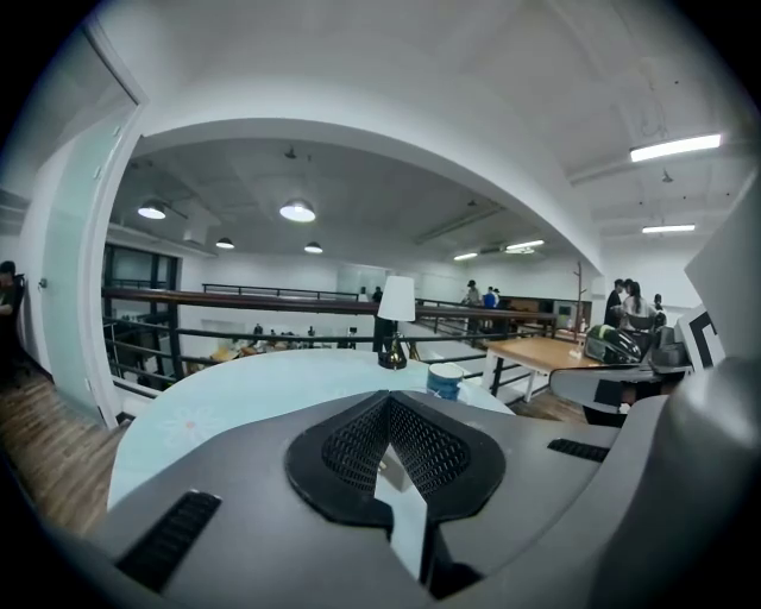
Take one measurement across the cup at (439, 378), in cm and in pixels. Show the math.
True size ≈ 6.3 cm
Endpoints: (427, 376), (459, 383)
Size in the image = √((459 - 427)² + (383 - 376)²) = 33 px
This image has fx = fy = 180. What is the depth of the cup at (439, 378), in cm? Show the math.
Depth = focal length × true size / size in the image = 180 × 6.3 / 33 = 34.4 cm
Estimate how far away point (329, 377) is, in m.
0.58
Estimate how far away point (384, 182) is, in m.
3.10
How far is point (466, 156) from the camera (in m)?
1.18
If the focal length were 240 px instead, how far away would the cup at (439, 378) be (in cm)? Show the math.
Depth = focal length × true size / size in the image = 240 × 6.3 / 33 = 45.8 cm
